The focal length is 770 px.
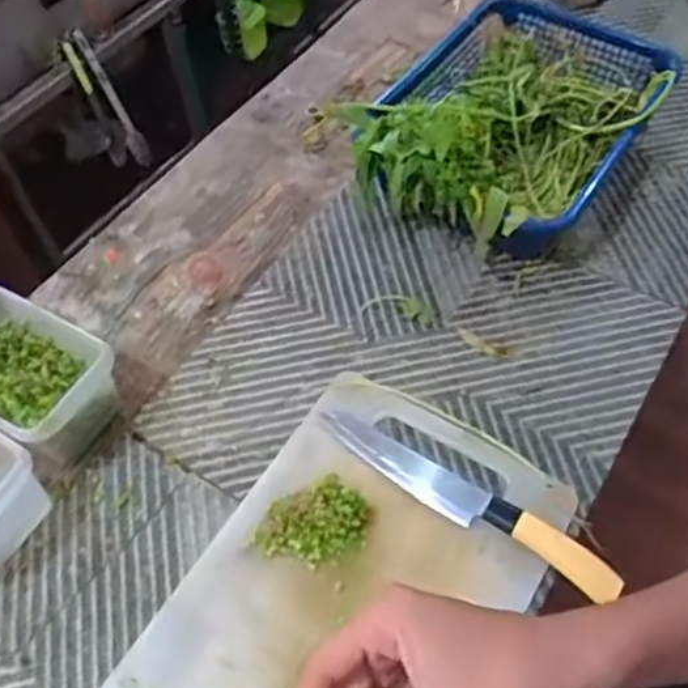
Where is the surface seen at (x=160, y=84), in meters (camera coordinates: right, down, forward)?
(-0.419, -0.592, 1.742)

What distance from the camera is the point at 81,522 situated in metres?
0.68

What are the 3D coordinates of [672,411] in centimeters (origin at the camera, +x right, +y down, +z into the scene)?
(78.4, 16.1, 180.2)

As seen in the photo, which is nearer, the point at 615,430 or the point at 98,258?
the point at 615,430

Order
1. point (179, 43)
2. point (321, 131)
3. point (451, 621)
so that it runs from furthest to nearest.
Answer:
point (179, 43), point (321, 131), point (451, 621)

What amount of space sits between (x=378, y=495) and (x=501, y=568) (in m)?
0.12

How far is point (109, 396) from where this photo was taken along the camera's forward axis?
72.5 centimetres

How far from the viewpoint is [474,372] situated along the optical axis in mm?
739

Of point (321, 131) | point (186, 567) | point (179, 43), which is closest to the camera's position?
point (186, 567)

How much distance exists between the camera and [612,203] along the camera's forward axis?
33.22 inches

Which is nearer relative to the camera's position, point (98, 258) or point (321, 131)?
point (98, 258)

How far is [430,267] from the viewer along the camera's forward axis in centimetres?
80.2

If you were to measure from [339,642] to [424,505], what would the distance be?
327 mm

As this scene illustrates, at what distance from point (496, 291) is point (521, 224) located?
0.267 ft

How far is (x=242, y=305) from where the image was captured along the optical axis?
31.15 inches

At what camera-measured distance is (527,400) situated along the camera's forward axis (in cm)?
72.4

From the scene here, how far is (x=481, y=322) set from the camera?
77.1 cm

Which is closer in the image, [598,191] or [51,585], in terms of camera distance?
[51,585]

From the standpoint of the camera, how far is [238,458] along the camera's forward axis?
706 millimetres

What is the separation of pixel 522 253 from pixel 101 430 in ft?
1.52

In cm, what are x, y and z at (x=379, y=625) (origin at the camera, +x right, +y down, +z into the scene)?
(1.6, 12.4, 34.1)

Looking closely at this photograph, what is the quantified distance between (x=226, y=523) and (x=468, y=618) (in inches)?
13.69

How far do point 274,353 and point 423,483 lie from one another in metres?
0.20
